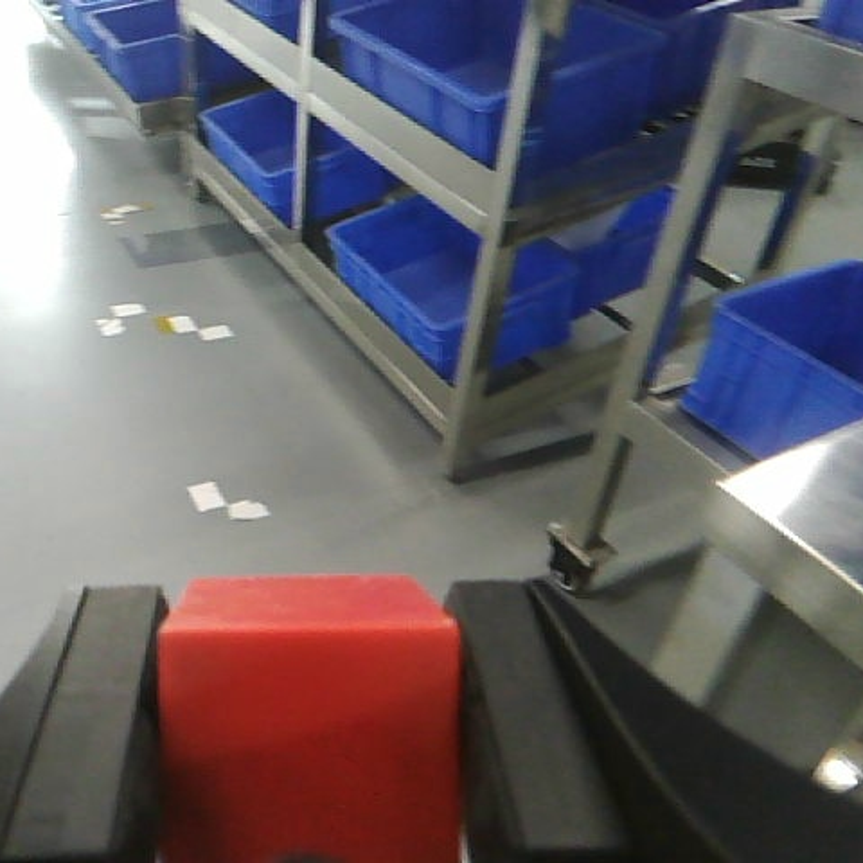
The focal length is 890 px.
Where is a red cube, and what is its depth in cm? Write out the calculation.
Position in the image: (308, 687)
Opposite edges: (160, 719), (457, 719)
Apparent size = 457 - 160 = 297 px
True size ~ 3.2 cm
Depth = focal length * true size / apparent size = 890 * 3.2 / 297 = 9.6 cm
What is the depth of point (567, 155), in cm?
139.3
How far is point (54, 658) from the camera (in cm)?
9.5
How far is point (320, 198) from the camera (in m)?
1.986
